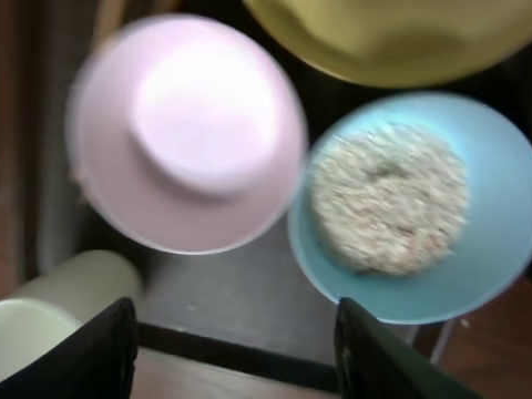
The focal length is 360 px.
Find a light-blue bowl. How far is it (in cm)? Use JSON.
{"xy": [501, 222], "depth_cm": 19.1}
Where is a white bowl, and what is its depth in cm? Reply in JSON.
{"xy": [185, 126], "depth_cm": 22.6}
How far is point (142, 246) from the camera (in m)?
0.255
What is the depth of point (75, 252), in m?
0.262
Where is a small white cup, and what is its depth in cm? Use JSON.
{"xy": [36, 316], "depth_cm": 19.5}
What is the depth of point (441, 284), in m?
0.205
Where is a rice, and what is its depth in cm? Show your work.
Pixel: (389, 198)
Edges: (310, 199), (467, 199)
Span in pixels = 467 - 310 = 157 px
Physical span ≈ 9.2 cm
Depth = focal length × physical span / span in pixels = 360 × 9.2 / 157 = 21.1 cm
